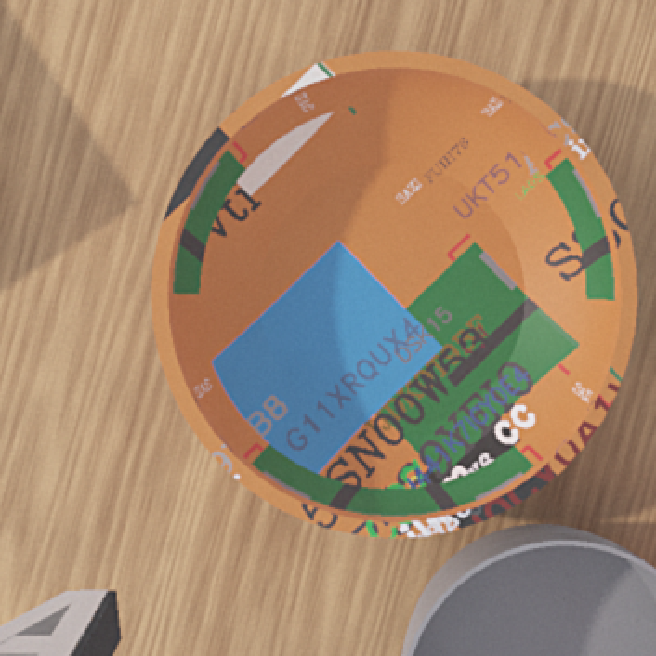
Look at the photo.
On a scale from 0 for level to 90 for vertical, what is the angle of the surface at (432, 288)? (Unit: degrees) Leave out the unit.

0

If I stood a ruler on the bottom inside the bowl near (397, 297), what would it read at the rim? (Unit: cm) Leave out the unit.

2.3

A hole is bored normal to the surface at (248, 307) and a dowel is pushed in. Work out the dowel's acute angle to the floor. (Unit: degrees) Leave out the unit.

58

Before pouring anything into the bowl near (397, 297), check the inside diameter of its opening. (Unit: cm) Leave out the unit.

9.8

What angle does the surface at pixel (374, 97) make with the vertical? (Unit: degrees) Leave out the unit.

36

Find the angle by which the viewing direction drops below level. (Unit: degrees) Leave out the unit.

88

